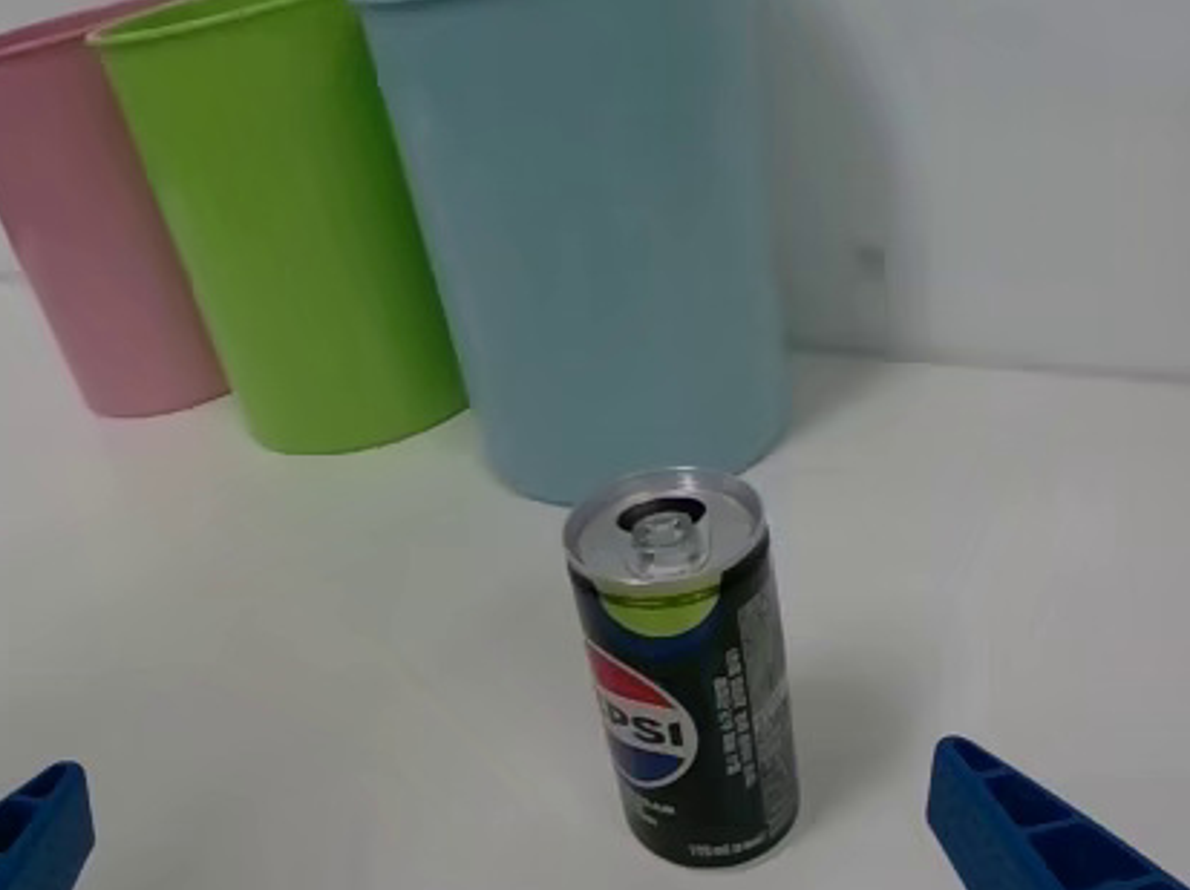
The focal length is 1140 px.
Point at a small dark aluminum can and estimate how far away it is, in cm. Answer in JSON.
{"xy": [684, 663], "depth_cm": 28.1}
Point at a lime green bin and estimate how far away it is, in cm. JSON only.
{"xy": [303, 203], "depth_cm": 52.5}
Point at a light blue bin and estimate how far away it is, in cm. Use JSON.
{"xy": [586, 191], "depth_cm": 42.2}
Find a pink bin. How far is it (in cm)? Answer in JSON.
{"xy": [82, 231], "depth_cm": 63.3}
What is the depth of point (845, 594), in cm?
41.0
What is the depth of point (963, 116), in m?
0.481
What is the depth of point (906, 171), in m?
0.507
